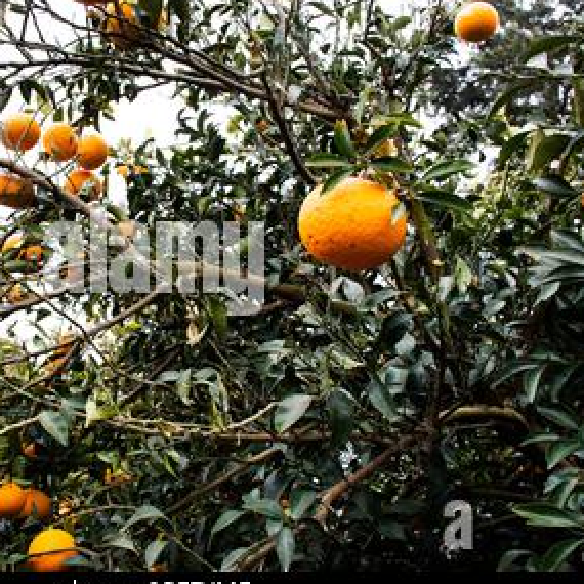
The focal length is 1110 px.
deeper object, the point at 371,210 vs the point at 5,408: The point at 5,408.
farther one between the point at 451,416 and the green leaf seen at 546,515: The point at 451,416.
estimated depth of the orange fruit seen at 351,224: 90.0 cm.
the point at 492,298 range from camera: 113.3 cm.
